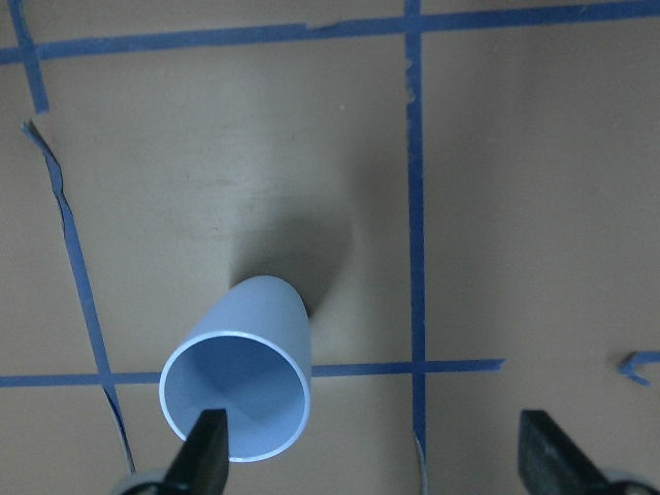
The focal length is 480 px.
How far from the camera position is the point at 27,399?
34.7cm

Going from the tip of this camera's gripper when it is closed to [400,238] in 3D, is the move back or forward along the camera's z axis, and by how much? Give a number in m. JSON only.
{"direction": "forward", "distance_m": 0.133}

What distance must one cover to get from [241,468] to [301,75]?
285 millimetres

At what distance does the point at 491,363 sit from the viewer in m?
0.320

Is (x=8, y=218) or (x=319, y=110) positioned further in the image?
(x=8, y=218)

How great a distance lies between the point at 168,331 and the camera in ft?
1.057

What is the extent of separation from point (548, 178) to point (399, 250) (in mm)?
95

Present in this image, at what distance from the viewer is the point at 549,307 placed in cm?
30.5

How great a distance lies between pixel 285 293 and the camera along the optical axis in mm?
284

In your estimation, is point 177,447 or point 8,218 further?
point 177,447

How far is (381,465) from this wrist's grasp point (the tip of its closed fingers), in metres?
0.219

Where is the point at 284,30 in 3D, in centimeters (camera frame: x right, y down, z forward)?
(-2.7, -11.6, 25.7)

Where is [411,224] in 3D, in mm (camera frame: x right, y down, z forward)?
(47, -14, 292)

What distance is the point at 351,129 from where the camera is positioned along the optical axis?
0.893 feet

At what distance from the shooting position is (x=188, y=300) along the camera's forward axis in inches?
12.34

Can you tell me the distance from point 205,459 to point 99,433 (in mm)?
287

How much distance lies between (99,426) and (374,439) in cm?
20.3

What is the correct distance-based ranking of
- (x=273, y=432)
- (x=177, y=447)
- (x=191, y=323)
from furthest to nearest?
(x=177, y=447) > (x=191, y=323) > (x=273, y=432)

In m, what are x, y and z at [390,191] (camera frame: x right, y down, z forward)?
(0.033, -0.033, 0.283)

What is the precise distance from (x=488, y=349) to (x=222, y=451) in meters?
0.224

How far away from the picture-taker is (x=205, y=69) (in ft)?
0.869

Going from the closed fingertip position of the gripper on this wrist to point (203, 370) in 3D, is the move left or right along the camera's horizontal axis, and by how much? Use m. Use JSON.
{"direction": "left", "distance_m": 0.084}

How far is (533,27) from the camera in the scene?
250 mm

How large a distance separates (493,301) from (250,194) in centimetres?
16.7

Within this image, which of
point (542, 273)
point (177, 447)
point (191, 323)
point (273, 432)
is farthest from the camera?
point (177, 447)

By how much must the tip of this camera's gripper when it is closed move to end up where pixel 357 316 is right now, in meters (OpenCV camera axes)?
(0.003, -0.013, 0.152)

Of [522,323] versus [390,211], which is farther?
[522,323]
